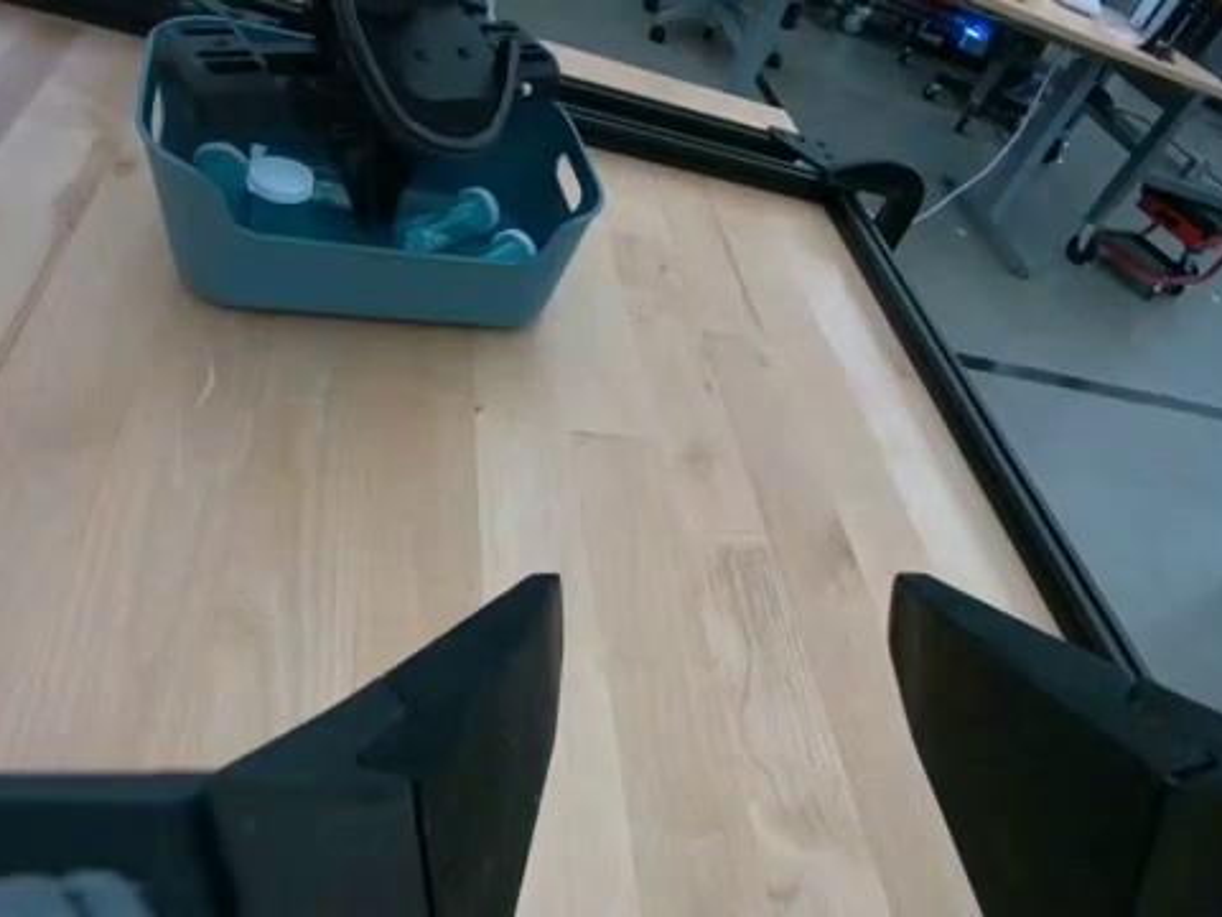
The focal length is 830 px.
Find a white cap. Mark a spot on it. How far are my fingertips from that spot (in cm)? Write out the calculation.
Where the fingertips would meet: pixel (724, 603), depth ≈ 10.9 cm
White cap: pixel (276, 179), depth ≈ 36.4 cm
Ahead = object depth − fingertip depth = 36.4 − 10.9 = 25.5 cm
Right of the fingertips ≈ -17.5 cm
Down from the fingertips ≈ -14.4 cm
Straight-line distance = √(ahead² + right² + down²) = √(25.5² + (-17.5)² + (-14.4)²) = 34.1 cm
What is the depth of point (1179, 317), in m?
3.29
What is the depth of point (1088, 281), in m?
3.22
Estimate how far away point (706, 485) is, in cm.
41.0
